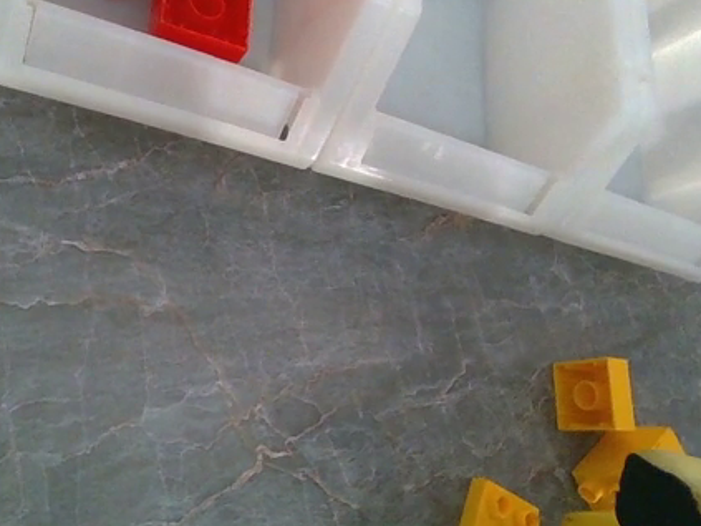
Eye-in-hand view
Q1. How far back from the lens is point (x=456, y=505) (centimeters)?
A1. The distance from the camera to point (x=456, y=505) is 28.0 cm.

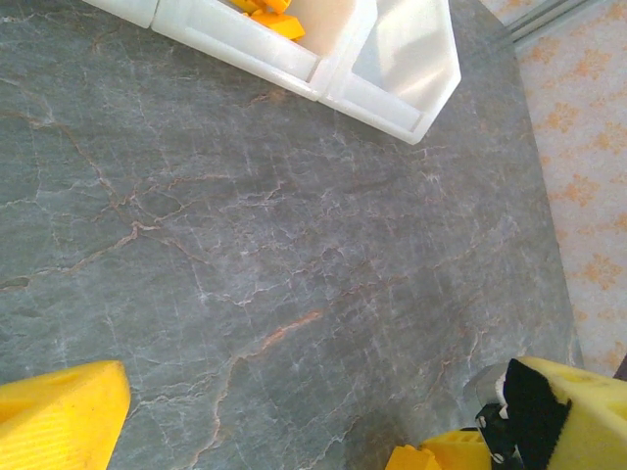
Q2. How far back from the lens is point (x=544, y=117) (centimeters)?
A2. The distance from the camera to point (x=544, y=117) is 70.8 cm.

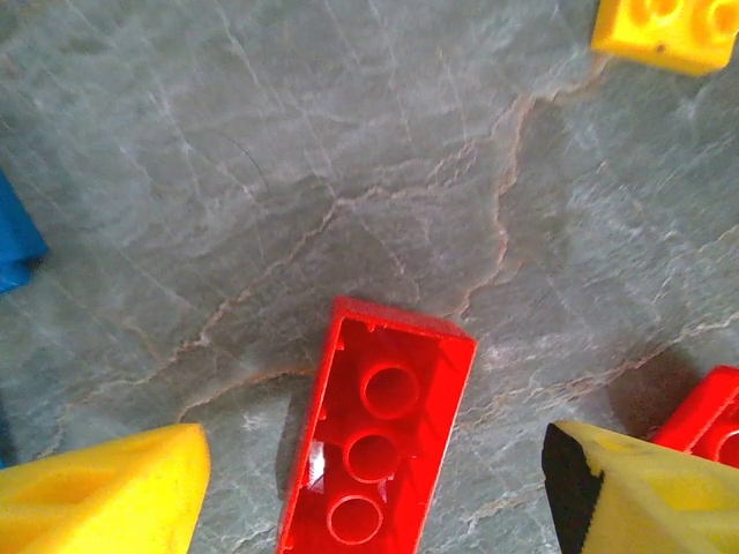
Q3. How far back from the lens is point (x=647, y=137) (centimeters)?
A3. The distance from the camera to point (x=647, y=137) is 12.1 cm.

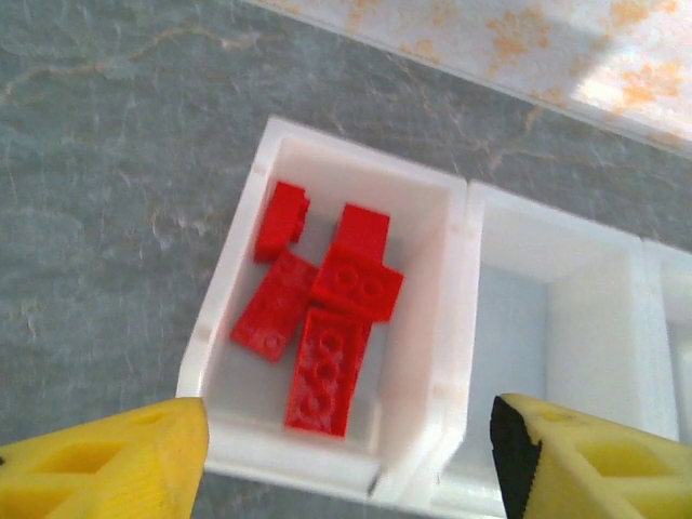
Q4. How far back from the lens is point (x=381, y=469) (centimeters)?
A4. The distance from the camera to point (x=381, y=469) is 21.3 cm.

